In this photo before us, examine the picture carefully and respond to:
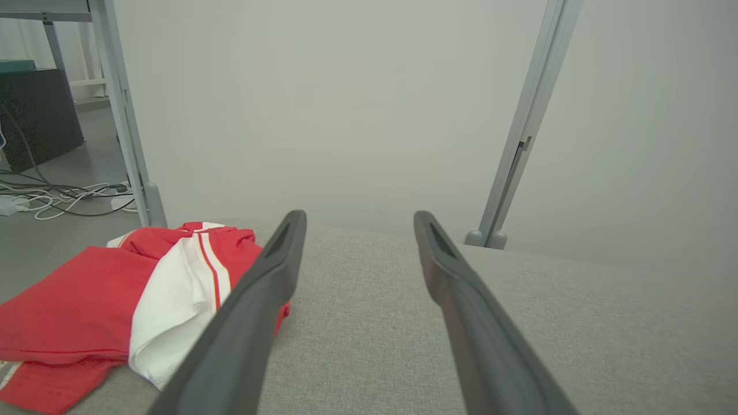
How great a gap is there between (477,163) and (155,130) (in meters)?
0.832

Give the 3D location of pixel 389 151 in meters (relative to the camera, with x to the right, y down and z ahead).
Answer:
(0.050, -0.119, 0.682)

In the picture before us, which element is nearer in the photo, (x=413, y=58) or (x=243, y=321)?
(x=243, y=321)

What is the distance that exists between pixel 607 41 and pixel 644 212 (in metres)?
0.429

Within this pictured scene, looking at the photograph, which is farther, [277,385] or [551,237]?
[551,237]

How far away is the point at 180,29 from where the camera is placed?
621 millimetres

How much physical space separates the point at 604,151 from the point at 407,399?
70.1 centimetres

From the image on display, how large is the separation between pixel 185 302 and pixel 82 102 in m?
3.347

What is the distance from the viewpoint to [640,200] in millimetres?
665

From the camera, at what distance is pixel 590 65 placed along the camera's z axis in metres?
0.563

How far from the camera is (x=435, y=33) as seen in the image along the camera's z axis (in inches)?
22.40

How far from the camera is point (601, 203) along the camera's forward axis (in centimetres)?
68.3

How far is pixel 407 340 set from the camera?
28.0 centimetres

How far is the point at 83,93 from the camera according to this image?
8.253 ft

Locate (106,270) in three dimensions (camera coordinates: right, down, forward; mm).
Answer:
(-247, 65, 257)

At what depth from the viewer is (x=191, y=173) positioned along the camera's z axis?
780mm

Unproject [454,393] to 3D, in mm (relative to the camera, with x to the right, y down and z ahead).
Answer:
(73, 164, 237)

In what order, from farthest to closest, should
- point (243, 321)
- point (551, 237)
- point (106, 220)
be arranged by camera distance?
point (106, 220) → point (551, 237) → point (243, 321)

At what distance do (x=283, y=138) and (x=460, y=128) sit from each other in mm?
422

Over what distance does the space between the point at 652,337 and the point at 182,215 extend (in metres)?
1.045

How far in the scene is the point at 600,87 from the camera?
57.7 cm

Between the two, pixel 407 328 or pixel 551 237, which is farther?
pixel 551 237

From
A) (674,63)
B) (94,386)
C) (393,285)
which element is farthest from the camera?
(674,63)
